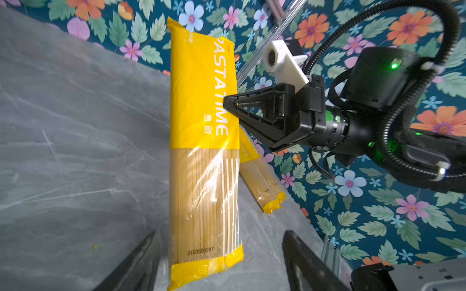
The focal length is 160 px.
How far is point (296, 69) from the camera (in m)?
0.21
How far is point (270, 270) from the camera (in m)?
0.33
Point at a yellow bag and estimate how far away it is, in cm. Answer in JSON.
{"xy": [206, 247], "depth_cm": 16.2}
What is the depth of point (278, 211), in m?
0.49
